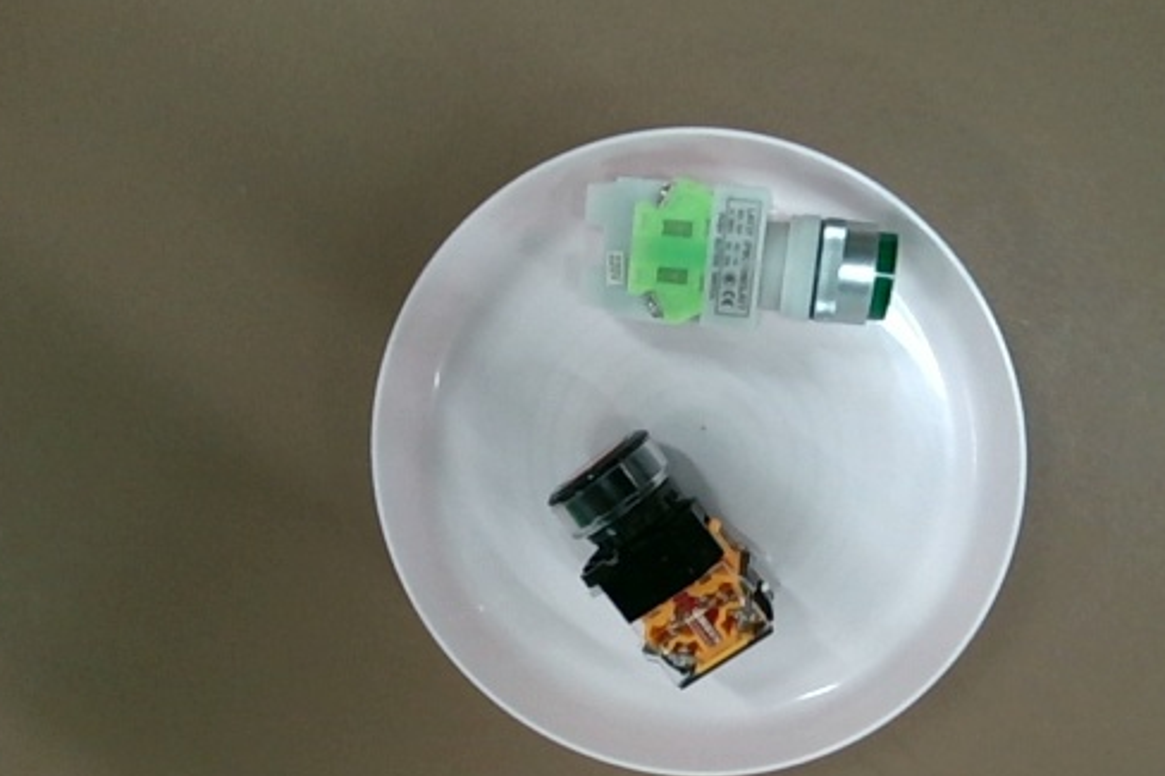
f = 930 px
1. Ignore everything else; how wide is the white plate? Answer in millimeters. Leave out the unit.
184
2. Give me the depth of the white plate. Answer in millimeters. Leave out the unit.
268
